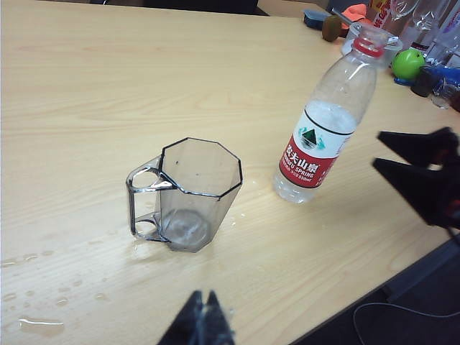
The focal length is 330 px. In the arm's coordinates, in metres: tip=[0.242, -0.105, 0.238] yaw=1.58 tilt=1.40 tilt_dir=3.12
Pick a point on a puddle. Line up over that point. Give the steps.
Puddle: at (39, 325)
Going straight down, the gripper lands: below the picture
Offset right in the picture ≈ -0.113 m
Offset up in the picture ≈ 0.080 m
Picture right, in the arm's axes = (cos(yaw), sin(yaw)) = (cos(1.58), sin(1.58)) = (-0.009, 1.000)
Picture up, in the arm's axes = (-sin(yaw), cos(yaw)) = (-1.000, -0.009)
Move = offset right × picture right + offset up × picture up = -0.113 × (-0.009, 1.000) + 0.080 × (-1.000, -0.009) = (-0.079, -0.114) m
Goal = tip + move = (0.242, -0.105) + (-0.079, -0.114) = (0.163, -0.219) m
Length of the move = √((-0.079)² + (-0.114)²) = 0.139 m
Lined up before the move (within 0.02 m)? 0.139 ≥ 0.02, so no
